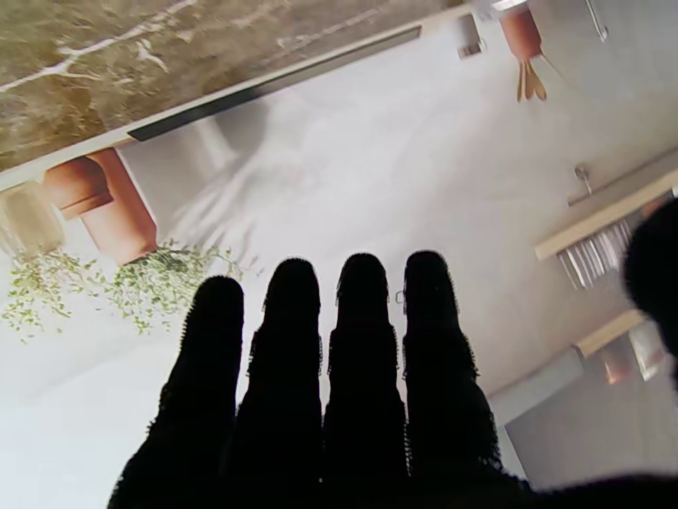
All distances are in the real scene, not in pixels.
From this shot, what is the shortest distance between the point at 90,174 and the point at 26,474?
434 mm

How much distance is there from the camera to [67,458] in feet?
1.904

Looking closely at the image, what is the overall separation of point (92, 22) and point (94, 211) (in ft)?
1.135

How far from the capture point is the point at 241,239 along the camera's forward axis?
624 millimetres

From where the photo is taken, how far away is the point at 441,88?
2.206 feet

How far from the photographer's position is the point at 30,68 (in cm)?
31.0

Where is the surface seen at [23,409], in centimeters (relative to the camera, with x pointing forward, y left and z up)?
(56.6, 44.1, -21.8)

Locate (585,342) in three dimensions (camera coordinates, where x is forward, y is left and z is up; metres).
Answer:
(0.733, -0.489, -0.174)

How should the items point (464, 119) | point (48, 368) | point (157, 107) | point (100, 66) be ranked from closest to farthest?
point (100, 66) → point (157, 107) → point (48, 368) → point (464, 119)

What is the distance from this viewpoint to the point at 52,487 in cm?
57.7

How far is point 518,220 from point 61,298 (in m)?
0.754

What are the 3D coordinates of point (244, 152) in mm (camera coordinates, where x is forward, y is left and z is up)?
(617, 147, 161)

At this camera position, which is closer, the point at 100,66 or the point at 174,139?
the point at 100,66

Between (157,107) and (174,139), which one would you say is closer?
(157,107)

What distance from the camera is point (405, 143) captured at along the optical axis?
26.22 inches

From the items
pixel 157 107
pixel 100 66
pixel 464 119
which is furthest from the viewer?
pixel 464 119

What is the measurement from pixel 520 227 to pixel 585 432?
433 millimetres

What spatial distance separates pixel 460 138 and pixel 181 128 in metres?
0.464

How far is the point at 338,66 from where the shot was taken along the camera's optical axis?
0.621 metres

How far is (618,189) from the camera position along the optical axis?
0.740m

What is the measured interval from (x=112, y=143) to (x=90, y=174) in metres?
0.056

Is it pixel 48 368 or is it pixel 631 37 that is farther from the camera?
pixel 631 37

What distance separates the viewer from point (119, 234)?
0.580 metres
